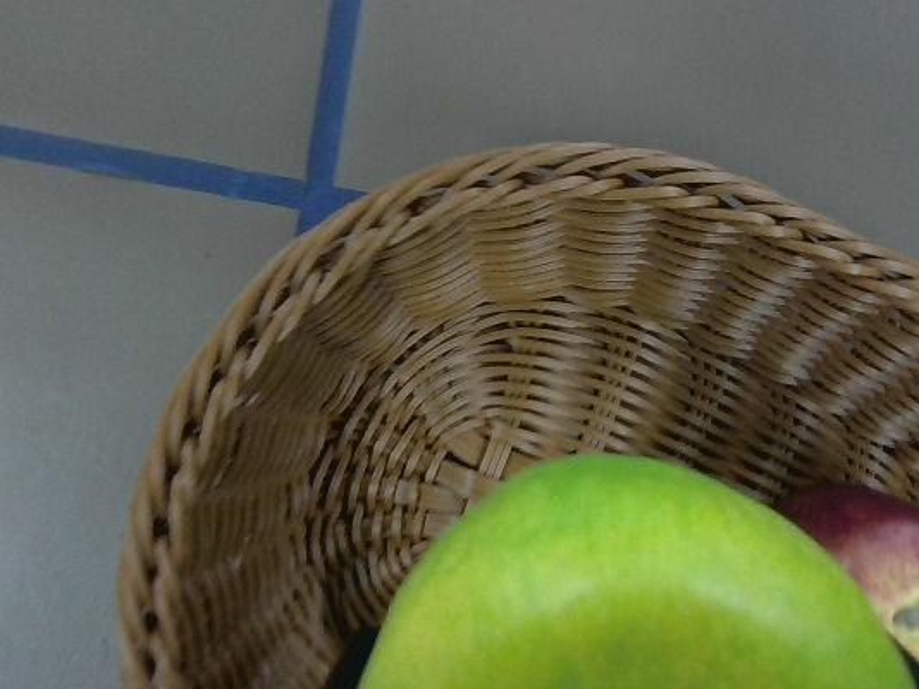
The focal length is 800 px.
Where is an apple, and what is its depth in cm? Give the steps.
Pixel: (616, 615)
Edges: (388, 613), (873, 613)
Span in pixels = 873 − 388 = 485 px
Physical span ≈ 8.0 cm
Depth = focal length × physical span / span in pixels = 800 × 8.0 / 485 = 13.2 cm
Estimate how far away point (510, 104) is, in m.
0.279
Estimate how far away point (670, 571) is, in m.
0.124
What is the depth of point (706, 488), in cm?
14.0
